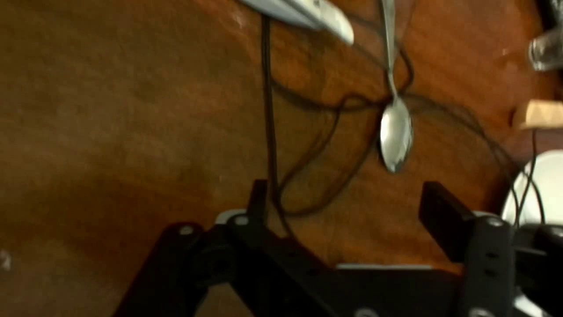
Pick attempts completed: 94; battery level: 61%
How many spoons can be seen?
One spoon
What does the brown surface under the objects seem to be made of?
Wood
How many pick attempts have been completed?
94 pick attempts have been completed.
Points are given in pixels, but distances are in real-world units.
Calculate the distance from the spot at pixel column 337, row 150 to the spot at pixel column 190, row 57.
140 mm.
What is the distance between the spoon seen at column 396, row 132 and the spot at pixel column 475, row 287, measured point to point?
237 mm.
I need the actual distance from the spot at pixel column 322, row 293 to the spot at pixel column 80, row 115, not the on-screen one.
202 mm.
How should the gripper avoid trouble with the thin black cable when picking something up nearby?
Approach from above and keep the fingers clear of the cable so it doesn't snag.
